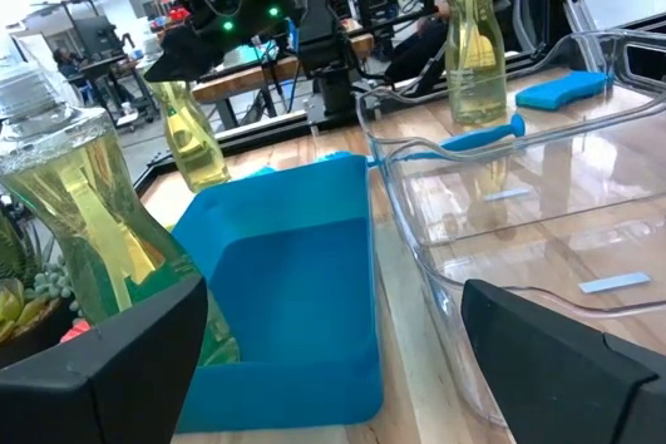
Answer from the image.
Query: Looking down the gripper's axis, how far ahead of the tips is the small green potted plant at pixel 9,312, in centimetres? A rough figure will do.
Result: 19 centimetres
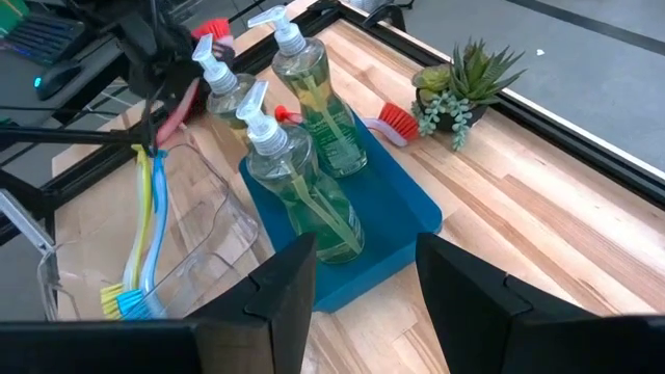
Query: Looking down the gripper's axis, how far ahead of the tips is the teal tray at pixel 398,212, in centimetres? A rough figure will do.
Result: 31 centimetres
